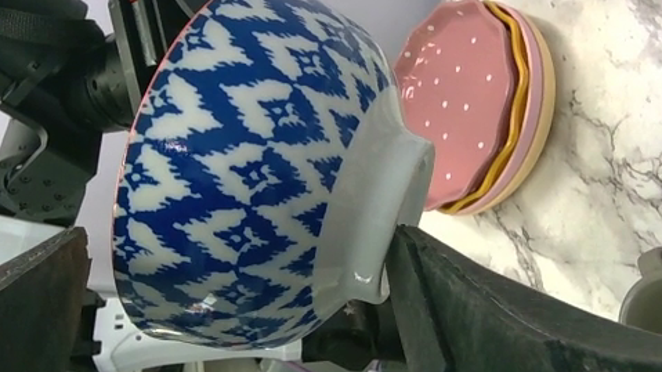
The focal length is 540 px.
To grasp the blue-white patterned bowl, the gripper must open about 67 millimetres.
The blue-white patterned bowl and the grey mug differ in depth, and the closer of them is the blue-white patterned bowl.
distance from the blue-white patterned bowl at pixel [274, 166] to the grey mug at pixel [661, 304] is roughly 299 millimetres
